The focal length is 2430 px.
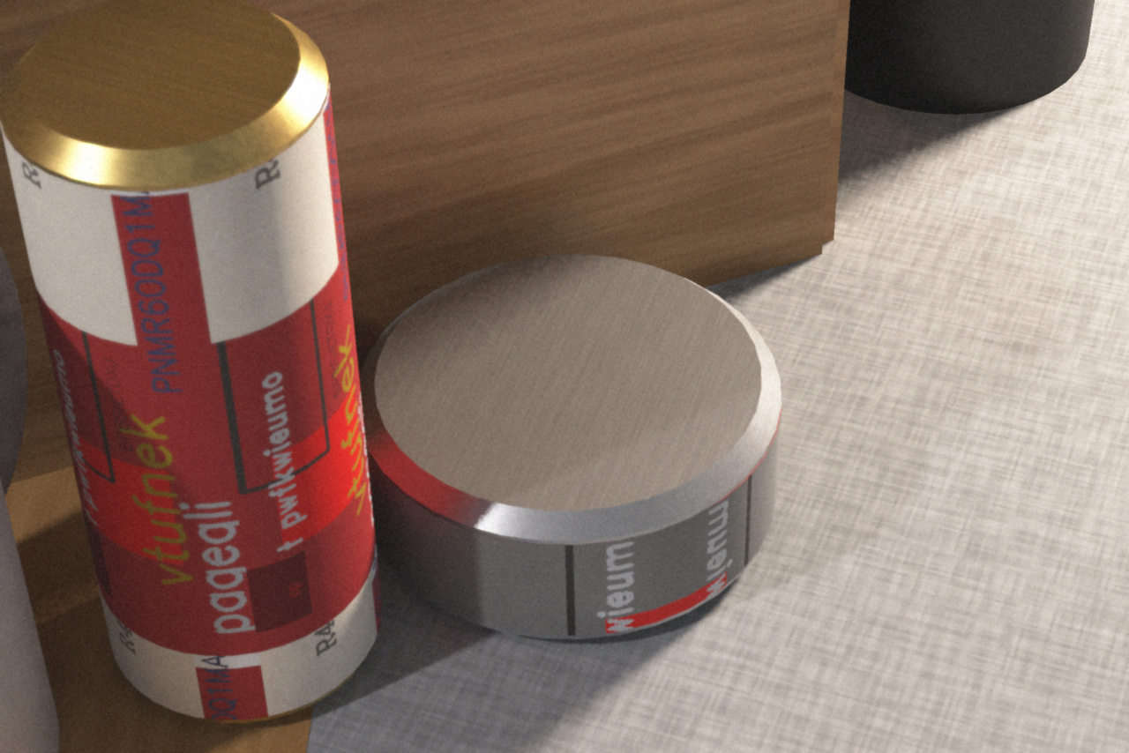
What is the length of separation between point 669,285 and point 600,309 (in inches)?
0.64

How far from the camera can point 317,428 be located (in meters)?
0.420

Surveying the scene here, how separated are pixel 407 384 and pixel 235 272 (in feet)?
0.320

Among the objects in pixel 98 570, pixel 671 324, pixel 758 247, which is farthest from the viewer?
pixel 758 247

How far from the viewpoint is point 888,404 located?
526 millimetres

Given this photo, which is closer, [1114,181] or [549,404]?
[549,404]

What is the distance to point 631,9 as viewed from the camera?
1.637 ft

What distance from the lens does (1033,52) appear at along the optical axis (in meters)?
0.599

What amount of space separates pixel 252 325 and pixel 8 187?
94mm

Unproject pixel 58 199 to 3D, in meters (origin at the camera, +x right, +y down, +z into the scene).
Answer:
(-0.079, -0.028, 0.380)

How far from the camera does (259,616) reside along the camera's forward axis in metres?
0.438

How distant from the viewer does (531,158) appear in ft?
1.683

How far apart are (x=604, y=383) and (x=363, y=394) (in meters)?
0.048

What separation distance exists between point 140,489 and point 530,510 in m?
0.076

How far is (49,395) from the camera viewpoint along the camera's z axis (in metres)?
0.502

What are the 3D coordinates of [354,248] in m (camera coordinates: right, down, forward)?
(-0.044, -0.027, 0.509)

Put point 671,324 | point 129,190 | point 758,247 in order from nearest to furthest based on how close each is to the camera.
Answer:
1. point 129,190
2. point 671,324
3. point 758,247

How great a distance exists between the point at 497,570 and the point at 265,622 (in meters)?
0.047

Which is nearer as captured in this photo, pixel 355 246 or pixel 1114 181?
pixel 355 246

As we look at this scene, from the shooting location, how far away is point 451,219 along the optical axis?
515 mm

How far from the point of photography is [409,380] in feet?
1.581

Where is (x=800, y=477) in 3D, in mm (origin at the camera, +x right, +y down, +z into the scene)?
(50, 21, 509)

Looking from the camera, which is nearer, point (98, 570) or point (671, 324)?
point (98, 570)
